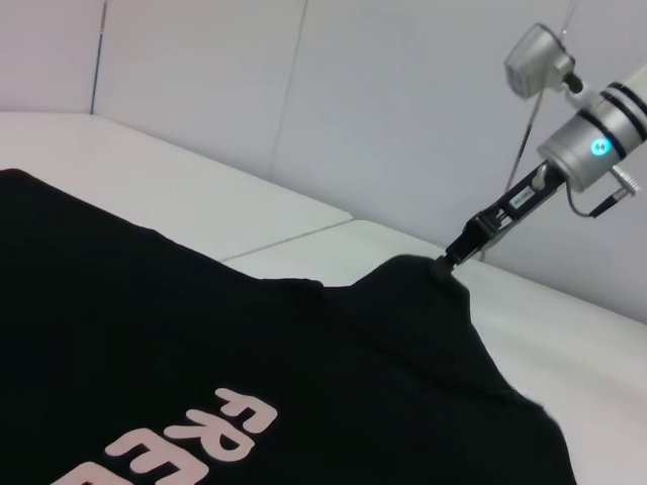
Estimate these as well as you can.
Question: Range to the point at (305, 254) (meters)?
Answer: about 0.708 meters

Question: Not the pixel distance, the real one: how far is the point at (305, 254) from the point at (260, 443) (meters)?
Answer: about 0.356 meters

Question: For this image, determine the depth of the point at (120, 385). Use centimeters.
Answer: about 39.0 centimeters

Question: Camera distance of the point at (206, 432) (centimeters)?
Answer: about 36.8 centimeters

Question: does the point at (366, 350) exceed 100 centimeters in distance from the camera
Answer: no

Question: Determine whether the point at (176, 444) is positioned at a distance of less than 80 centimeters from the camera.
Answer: yes

